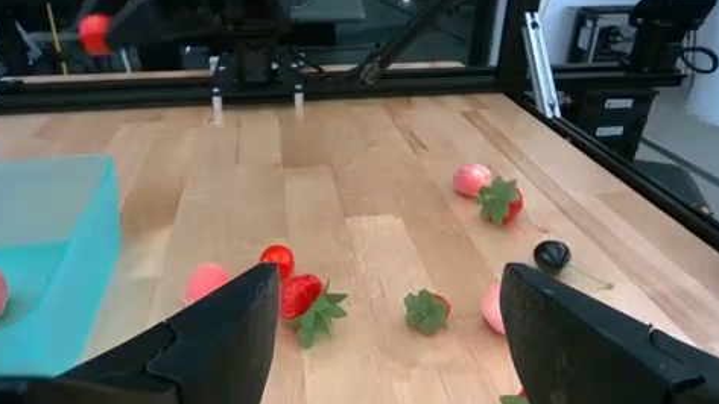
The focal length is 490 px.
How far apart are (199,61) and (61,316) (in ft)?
2.56

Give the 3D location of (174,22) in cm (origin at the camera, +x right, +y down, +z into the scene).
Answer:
(-13.0, -12.6, 33.9)

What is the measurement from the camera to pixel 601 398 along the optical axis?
0.233 ft

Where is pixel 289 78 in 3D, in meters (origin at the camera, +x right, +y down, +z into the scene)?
(-0.096, -0.169, 0.667)

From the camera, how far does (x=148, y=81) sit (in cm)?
69.1

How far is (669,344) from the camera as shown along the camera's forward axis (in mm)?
69

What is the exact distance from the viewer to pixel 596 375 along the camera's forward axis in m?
0.07

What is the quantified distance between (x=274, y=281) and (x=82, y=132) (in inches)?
22.15

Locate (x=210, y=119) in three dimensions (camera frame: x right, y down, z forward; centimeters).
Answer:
(-18.6, -10.3, 60.7)

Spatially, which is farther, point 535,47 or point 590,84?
point 590,84

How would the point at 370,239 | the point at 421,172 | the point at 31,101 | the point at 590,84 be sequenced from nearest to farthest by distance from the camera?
1. the point at 370,239
2. the point at 421,172
3. the point at 31,101
4. the point at 590,84

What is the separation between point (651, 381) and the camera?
61mm

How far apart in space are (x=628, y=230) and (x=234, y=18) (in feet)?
1.17

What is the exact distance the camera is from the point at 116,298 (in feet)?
1.05

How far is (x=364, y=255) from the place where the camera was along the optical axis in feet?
1.22

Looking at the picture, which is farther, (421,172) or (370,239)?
(421,172)

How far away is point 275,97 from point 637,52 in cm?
55.1

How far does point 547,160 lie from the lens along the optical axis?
527 mm

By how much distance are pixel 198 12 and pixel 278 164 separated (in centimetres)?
18.2

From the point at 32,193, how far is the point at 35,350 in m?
0.17

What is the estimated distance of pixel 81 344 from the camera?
27.7 centimetres

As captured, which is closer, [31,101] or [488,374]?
[488,374]

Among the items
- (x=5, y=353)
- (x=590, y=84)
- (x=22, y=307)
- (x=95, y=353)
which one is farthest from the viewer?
(x=590, y=84)
